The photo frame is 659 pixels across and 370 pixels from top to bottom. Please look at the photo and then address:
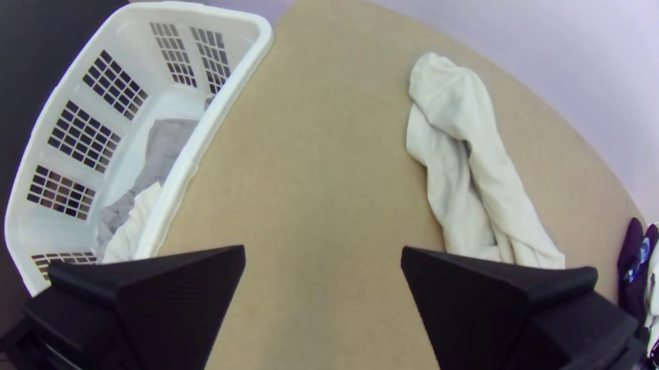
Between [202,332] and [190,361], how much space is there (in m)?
0.01

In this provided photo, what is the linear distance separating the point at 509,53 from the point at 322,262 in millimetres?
561

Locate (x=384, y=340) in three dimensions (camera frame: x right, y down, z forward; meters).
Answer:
(0.060, 0.166, 0.243)

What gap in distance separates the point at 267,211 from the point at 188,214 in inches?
3.52

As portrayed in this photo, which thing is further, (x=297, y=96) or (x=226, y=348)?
(x=297, y=96)

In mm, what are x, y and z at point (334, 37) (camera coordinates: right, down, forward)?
(8, -208, 332)

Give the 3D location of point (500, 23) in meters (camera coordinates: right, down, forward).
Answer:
(0.343, -0.322, 0.370)

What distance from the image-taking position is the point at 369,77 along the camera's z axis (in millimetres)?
318

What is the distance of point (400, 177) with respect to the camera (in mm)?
288

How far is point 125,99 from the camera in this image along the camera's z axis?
46.2cm

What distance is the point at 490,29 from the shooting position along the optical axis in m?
0.40

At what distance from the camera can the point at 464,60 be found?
349mm

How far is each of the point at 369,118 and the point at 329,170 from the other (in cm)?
8.2

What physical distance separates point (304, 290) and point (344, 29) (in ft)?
1.14

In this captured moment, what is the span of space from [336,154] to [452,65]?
0.20 metres

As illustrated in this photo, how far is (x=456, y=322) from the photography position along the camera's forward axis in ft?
0.22

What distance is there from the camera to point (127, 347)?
0.04 m

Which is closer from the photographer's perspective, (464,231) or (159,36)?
(464,231)

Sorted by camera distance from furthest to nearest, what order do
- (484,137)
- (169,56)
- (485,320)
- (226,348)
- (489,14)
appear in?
(169,56)
(489,14)
(484,137)
(226,348)
(485,320)

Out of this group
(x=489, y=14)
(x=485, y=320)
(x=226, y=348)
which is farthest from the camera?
(x=489, y=14)

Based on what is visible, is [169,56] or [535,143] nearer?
[535,143]

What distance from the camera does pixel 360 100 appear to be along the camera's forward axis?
308 mm

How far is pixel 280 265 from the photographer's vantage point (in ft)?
0.83
